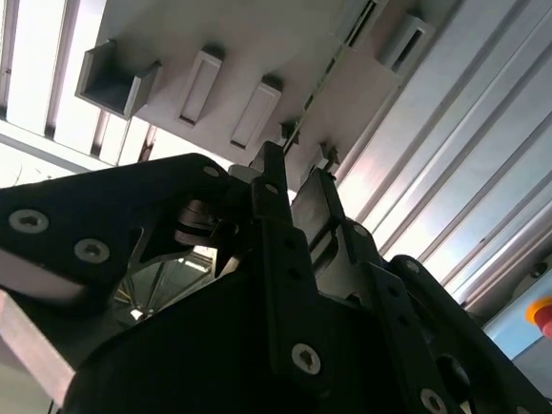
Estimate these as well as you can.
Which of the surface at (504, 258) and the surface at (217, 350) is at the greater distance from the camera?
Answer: The surface at (504, 258)
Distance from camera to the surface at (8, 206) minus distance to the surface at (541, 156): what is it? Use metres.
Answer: -0.24 metres
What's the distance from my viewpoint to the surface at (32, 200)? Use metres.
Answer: 0.08 metres
